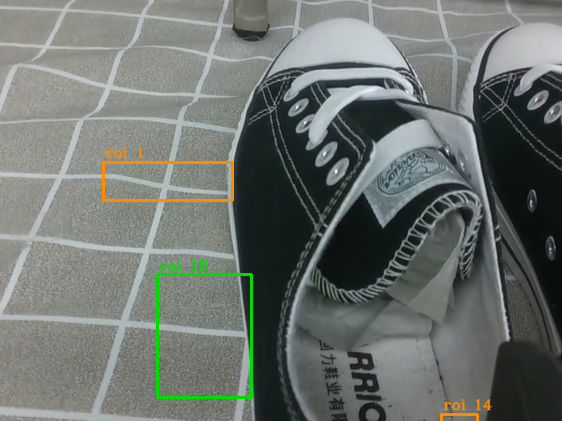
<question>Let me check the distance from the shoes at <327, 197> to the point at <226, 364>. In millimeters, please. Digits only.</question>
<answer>85</answer>
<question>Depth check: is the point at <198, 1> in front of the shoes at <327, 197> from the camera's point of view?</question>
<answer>No.</answer>
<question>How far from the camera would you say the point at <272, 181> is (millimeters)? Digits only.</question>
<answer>236</answer>
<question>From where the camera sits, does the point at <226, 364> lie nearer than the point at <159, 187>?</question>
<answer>Yes.</answer>
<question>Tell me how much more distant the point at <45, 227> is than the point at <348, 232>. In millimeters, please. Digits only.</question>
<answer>86</answer>
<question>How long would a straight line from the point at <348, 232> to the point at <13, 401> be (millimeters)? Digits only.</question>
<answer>131</answer>
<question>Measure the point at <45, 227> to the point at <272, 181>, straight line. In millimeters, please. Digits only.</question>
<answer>113</answer>
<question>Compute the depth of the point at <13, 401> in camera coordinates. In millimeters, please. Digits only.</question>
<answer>231</answer>
